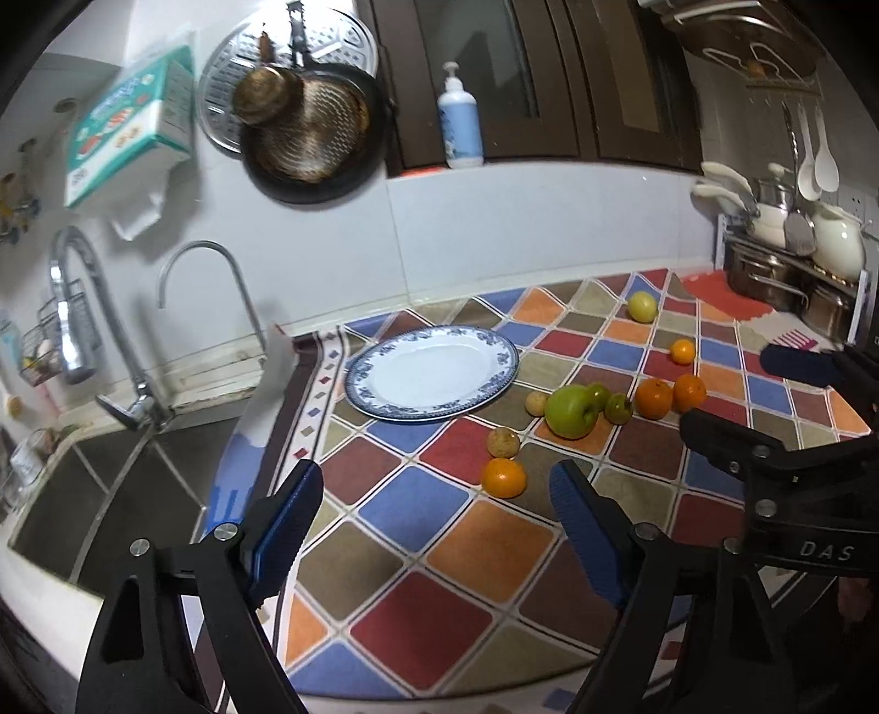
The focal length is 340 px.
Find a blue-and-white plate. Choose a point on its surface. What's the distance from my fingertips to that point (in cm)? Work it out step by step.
Where the fingertips would meet: at (435, 461), depth ≈ 13.1 cm
Blue-and-white plate: at (432, 373), depth ≈ 42.8 cm
Ahead = object depth - fingertip depth = 42.8 - 13.1 = 29.7 cm
Right of the fingertips ≈ -0.4 cm
Down from the fingertips ≈ -3.5 cm
Distance = sqrt(ahead^2 + right^2 + down^2) = sqrt(29.7^2 + (-0.4)^2 + (-3.5)^2) = 29.9 cm
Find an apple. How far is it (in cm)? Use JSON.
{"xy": [572, 415], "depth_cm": 27.2}
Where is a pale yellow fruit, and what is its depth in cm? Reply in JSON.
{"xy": [501, 442], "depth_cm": 27.8}
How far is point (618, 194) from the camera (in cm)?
48.8
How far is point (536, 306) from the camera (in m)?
0.529
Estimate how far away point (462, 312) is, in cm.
52.5
